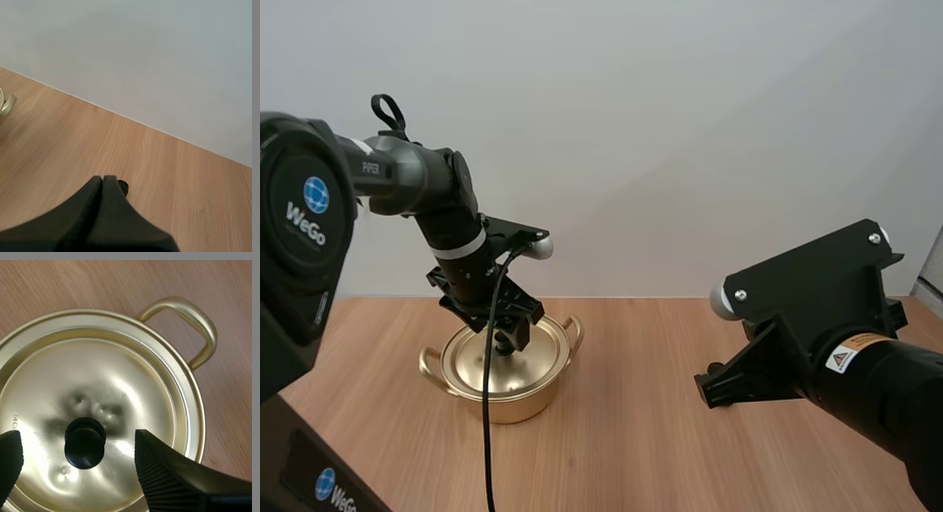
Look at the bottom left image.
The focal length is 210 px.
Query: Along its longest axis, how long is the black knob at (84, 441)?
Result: approx. 3.3 cm
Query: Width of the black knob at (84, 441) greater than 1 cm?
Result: yes
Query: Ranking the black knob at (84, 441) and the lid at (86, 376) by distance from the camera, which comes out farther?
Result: the lid
